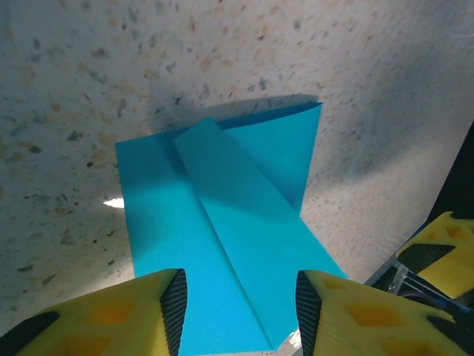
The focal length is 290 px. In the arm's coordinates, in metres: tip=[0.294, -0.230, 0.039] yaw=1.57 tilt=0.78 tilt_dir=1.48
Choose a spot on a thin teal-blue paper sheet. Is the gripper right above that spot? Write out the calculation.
Thin teal-blue paper sheet: at (172, 229)
Spot straight below the gripper: (191, 241)
Gap right in the image ≈ -0.006 m
Gap up in the image ≈ 0.008 m
Image right, in the arm's axes = (cos(yaw), sin(yaw)) = (cos(1.57), sin(1.57)) = (0.001, 1.000)
Image up, in the arm's axes = (-sin(yaw), cos(yaw)) = (-1.000, 0.001)
Move = gap right × image right + gap up × image up = -0.006 × (0.001, 1.000) + 0.008 × (-1.000, 0.001) = (-0.008, -0.006) m
Target = tip + move = (0.294, -0.230) + (-0.008, -0.006) = (0.286, -0.236) m
Distance to move = √((-0.008)² + (-0.006)²) = 0.010 m
Lined up (within 0.02 m)? 0.010 < 0.02, so yes
